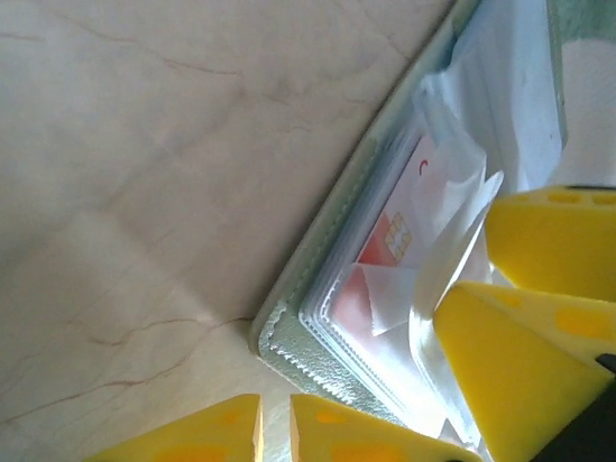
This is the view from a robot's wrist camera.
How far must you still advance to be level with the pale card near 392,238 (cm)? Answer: Approximately 3.3 cm.
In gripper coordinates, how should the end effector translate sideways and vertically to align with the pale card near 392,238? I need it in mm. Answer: Right: 29 mm and up: 26 mm.
